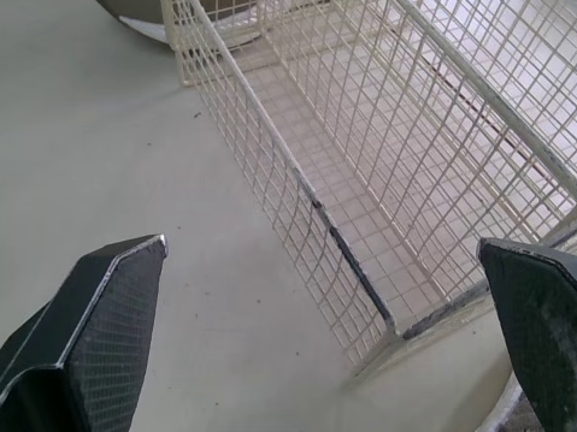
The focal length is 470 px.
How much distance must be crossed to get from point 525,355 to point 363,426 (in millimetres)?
177

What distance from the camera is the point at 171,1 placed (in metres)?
0.29

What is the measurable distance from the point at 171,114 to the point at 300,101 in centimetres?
9.4

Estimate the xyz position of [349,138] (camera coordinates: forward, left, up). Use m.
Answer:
(0.338, -0.043, 0.055)

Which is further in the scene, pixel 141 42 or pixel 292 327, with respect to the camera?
pixel 141 42

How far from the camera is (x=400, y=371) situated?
0.25 meters

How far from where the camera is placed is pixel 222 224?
296 mm

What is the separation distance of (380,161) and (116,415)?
0.28 meters

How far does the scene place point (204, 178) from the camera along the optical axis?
0.31 meters

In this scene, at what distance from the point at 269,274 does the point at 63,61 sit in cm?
22.8

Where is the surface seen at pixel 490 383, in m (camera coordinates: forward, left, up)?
(0.252, -0.110, -0.091)

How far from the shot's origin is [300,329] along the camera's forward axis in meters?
0.26

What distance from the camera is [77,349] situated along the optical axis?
62 millimetres

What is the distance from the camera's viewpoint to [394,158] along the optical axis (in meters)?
0.33

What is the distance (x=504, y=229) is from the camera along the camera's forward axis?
29.8 centimetres

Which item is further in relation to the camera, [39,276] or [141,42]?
[141,42]

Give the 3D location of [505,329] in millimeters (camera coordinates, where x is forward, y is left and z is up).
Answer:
(92, -43, -22)

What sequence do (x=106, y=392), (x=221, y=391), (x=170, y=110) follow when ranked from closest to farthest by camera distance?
(x=106, y=392), (x=221, y=391), (x=170, y=110)

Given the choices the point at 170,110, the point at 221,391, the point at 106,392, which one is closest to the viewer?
the point at 106,392

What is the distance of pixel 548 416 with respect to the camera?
75mm

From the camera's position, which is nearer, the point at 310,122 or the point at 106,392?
the point at 106,392

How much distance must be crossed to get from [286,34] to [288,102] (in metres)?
0.07

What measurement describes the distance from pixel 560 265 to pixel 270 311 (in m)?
0.21
